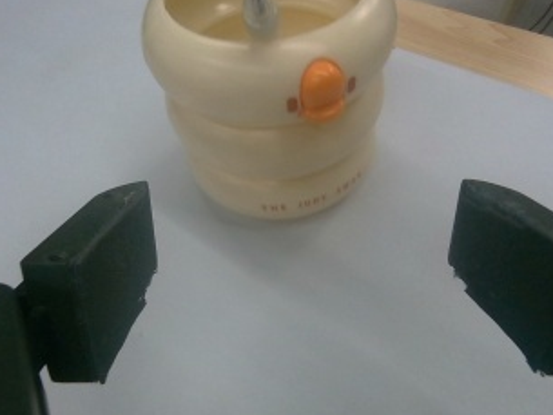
- Which lies at a shorter distance from the camera: point (x=135, y=145) or the pot @ (x=271, y=98)?
- The pot @ (x=271, y=98) is the nearer one.
- Less than 10 cm from the camera: is that where point (x=515, y=327) is? (Y/N)
- Y
- the depth at point (x=494, y=343)? Measure in cm.
- The depth is 16.7 cm.
- Tell me how far it is between point (x=223, y=287) and the pot @ (x=271, y=98). Measure in cm.
- It's about 9.5 cm.
- Depth of point (x=49, y=40) from the viewer? Measure in cm.
- About 31.3 cm.
